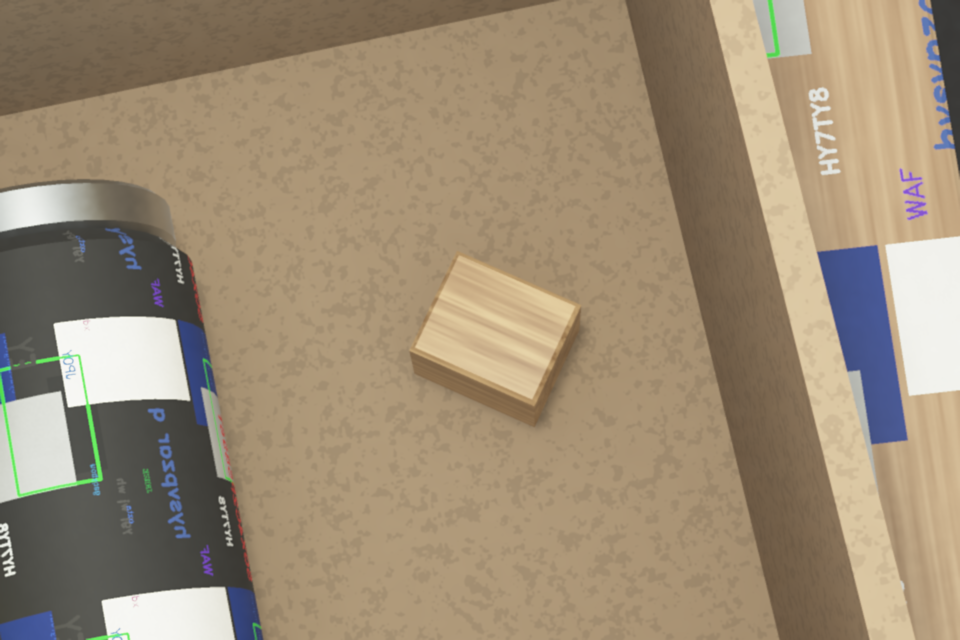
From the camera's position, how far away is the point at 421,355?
2.330 ft

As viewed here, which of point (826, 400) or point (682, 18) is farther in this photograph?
point (682, 18)

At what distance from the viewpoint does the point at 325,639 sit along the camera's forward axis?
2.375 feet

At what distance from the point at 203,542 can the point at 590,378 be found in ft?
0.470

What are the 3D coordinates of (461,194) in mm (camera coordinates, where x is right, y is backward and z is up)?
(-6, -756, 39)

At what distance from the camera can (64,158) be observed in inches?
30.01

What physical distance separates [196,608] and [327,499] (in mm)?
92

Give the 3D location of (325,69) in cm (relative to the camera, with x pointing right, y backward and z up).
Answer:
(-4.9, -76.7, 8.0)

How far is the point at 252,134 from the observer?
30.03 inches

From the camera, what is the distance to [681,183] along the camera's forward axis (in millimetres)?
725

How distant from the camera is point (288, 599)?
727 millimetres

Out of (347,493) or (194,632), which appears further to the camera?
(347,493)

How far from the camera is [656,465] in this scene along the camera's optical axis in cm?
73.4

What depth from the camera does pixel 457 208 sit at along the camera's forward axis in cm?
75.5

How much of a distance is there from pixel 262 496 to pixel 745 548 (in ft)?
0.485

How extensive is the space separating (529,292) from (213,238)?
10.8cm

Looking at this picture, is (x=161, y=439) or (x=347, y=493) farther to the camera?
(x=347, y=493)
